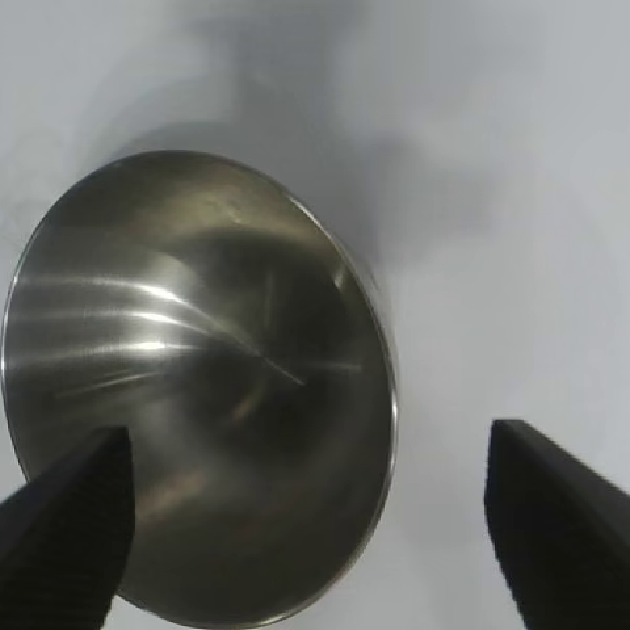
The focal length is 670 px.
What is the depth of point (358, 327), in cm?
34.2
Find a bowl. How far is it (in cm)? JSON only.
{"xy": [201, 381], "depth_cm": 37.4}
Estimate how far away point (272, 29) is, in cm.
37.2
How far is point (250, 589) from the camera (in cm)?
29.6
